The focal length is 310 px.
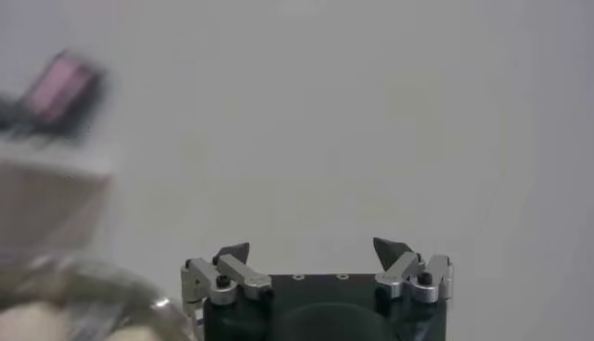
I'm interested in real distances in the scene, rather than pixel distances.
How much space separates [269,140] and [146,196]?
38.2 centimetres

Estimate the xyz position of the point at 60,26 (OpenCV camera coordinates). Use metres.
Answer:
(-0.839, -0.517, 1.068)

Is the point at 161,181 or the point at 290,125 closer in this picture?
the point at 290,125

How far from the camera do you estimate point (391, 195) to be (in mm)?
535

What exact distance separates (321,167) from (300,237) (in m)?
0.140

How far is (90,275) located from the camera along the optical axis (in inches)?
15.92

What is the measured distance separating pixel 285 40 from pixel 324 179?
363 millimetres

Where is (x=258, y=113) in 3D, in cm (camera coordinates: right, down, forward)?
(-9.6, -13.8, 70.3)

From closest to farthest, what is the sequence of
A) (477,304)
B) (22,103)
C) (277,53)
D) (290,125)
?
(477,304) < (290,125) < (277,53) < (22,103)

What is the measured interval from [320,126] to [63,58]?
1.013 metres

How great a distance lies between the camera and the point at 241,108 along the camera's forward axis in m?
0.730

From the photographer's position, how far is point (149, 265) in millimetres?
728

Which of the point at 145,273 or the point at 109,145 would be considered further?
the point at 109,145

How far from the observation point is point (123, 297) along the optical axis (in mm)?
412

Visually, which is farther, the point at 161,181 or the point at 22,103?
the point at 22,103

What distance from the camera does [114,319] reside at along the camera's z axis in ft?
1.270

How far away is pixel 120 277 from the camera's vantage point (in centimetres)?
42.6

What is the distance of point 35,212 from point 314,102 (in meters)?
0.956

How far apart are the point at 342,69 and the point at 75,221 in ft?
2.874

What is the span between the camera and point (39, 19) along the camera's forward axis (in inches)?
41.95

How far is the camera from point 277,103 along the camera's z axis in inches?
27.02

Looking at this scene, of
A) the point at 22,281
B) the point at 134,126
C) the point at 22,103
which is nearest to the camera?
the point at 22,281

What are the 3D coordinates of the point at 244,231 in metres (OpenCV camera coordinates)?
(-0.116, 0.119, 0.640)
